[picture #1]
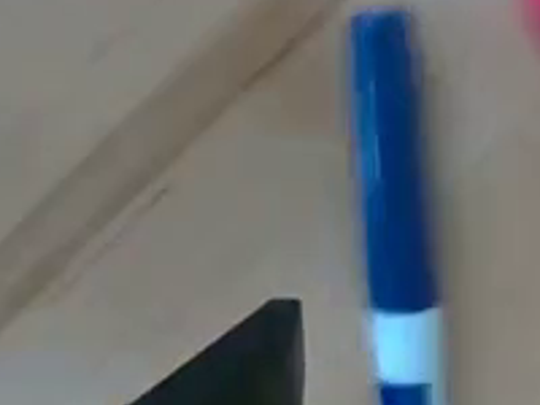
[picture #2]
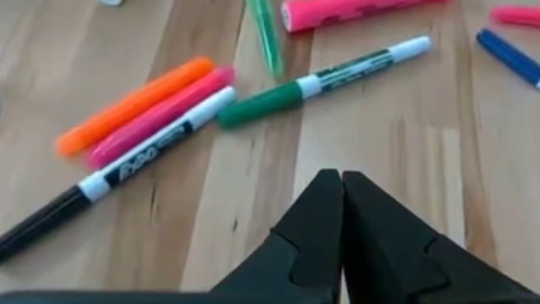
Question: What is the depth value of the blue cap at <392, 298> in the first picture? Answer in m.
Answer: 0.136 metres

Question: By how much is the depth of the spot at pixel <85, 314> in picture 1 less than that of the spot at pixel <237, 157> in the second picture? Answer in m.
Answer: 0.107 metres

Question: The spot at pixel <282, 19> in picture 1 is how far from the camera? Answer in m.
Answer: 0.138 metres

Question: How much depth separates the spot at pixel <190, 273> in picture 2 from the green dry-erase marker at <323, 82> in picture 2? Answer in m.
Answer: 0.039 metres

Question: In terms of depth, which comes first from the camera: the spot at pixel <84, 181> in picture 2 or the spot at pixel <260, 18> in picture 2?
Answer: The spot at pixel <84, 181> in picture 2

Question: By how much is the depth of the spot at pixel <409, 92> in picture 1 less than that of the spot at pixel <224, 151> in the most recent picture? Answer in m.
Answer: 0.119 metres

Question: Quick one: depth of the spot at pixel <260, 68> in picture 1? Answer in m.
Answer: 0.139 metres

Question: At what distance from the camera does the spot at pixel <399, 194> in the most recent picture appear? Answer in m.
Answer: 0.246 metres

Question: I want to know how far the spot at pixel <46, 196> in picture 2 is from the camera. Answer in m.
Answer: 0.239 metres

